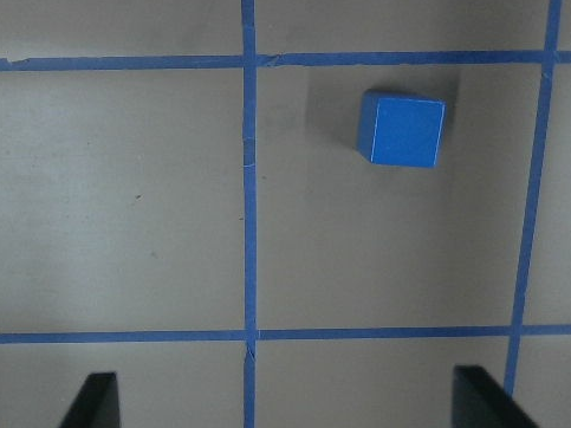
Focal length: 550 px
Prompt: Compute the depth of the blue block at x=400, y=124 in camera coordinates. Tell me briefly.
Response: Estimated at 39.8 cm.

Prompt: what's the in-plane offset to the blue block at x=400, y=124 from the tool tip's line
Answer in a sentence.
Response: I'd say 10.2 cm right and 7.3 cm up.

